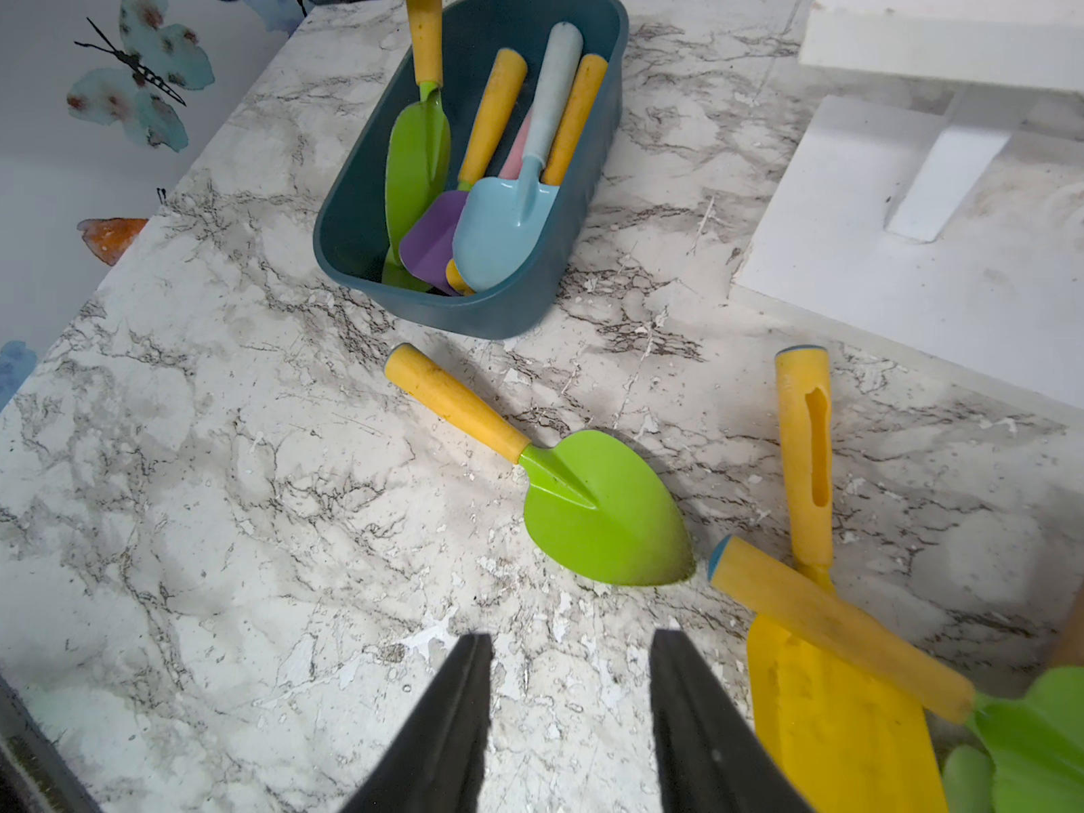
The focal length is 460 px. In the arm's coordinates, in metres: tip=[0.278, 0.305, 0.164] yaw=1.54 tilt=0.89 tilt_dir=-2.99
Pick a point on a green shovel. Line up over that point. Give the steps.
Green shovel: pixel (422, 131)
Where the gripper would land: (624, 636)
Offset right in the picture ≈ -0.118 m
Offset up in the picture ≈ 0.290 m
Picture right, in the arm's axes = (cos(yaw), sin(yaw)) = (cos(1.54), sin(1.54)) = (0.031, 1.000)
Picture up, in the arm's axes = (-sin(yaw), cos(yaw)) = (-1.000, 0.031)
Move = offset right × picture right + offset up × picture up = -0.118 × (0.031, 1.000) + 0.290 × (-1.000, 0.031) = (-0.294, -0.109) m
New position = tip + move = (0.278, 0.305) + (-0.294, -0.109) = (-0.016, 0.196) m
Distance to move = √((-0.294)² + (-0.109)²) = 0.314 m
Already lined up (within 0.02 m)? 0.314 ≥ 0.02, so no
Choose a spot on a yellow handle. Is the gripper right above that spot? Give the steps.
Yellow handle: pixel (413, 370)
Where the gripper would land: (624, 636)
Offset right in the picture ≈ -0.117 m
Offset up in the picture ≈ 0.135 m
Picture right, in the arm's axes = (cos(yaw), sin(yaw)) = (cos(1.54), sin(1.54)) = (0.031, 1.000)
Picture up, in the arm's axes = (-sin(yaw), cos(yaw)) = (-1.000, 0.031)
Move = offset right × picture right + offset up × picture up = -0.117 × (0.031, 1.000) + 0.135 × (-1.000, 0.031) = (-0.139, -0.113) m
New position = tip + move = (0.278, 0.305) + (-0.139, -0.113) = (0.139, 0.192) m
Distance to move = √((-0.139)² + (-0.113)²) = 0.179 m
Lined up (within 0.02 m)? 0.179 ≥ 0.02, so no
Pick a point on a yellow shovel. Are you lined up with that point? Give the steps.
Yellow shovel: pixel (842, 732)
Where the gripper would land: (624, 636)
Offset right in the picture ≈ 0.093 m
Offset up in the picture ≈ -0.033 m
Picture right, in the arm's axes = (cos(yaw), sin(yaw)) = (cos(1.54), sin(1.54)) = (0.031, 1.000)
Picture up, in the arm's axes = (-sin(yaw), cos(yaw)) = (-1.000, 0.031)
Move = offset right × picture right + offset up × picture up = 0.093 × (0.031, 1.000) + (-0.033) × (-1.000, 0.031) = (0.036, 0.092) m
New position = tip + move = (0.278, 0.305) + (0.036, 0.092) = (0.314, 0.397) m
Distance to move = √(0.036² + 0.092²) = 0.099 m
Lined up (within 0.02 m)? 0.099 ≥ 0.02, so no
